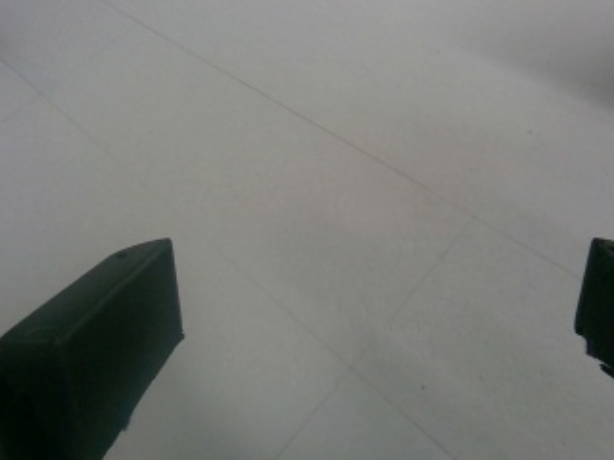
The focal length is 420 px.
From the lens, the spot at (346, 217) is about 8.4 inches away.
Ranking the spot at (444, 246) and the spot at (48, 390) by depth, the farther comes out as the spot at (444, 246).
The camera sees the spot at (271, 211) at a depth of 8.8 inches.
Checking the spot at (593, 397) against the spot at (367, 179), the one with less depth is the spot at (593, 397).
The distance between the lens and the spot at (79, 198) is 10.2 inches.
